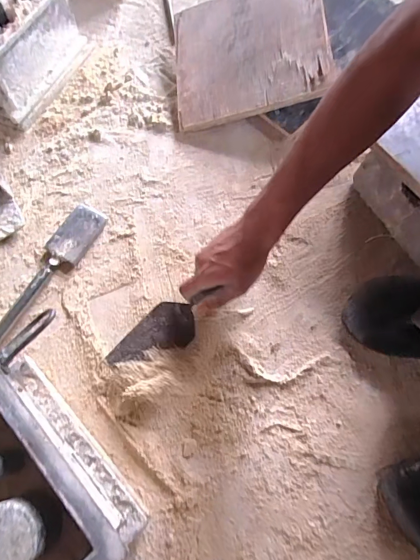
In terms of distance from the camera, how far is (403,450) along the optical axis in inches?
18.84

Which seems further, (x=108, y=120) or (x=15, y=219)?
(x=108, y=120)

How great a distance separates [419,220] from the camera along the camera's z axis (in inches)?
19.97

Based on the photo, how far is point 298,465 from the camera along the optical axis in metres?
0.463

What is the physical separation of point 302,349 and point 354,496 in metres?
0.175

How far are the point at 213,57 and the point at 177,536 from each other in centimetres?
70.5

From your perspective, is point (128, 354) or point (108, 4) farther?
point (108, 4)

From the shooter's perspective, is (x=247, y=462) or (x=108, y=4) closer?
(x=247, y=462)

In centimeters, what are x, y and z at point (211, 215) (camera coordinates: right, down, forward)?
(-0.1, -10.0, 58.3)

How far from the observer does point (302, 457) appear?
1.528 feet

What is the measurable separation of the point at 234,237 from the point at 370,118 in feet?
0.601

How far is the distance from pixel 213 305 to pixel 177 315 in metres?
0.055

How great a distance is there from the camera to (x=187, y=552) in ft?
1.347

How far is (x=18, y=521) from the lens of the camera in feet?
1.018

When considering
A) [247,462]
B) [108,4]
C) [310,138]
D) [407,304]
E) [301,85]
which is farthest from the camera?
[108,4]

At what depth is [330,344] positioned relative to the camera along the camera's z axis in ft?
1.705

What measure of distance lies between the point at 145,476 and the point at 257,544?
144mm

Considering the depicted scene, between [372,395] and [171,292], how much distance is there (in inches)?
11.53

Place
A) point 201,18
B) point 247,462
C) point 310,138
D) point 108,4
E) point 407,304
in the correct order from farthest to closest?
point 108,4 > point 201,18 > point 407,304 > point 247,462 > point 310,138

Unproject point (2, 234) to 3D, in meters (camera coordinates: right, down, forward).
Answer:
(-0.316, -0.069, 0.531)

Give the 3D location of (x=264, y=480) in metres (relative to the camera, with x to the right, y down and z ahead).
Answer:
(0.062, 0.238, 0.452)

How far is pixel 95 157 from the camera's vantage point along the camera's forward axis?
1.992 feet

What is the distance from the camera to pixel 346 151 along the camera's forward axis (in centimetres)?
41.1
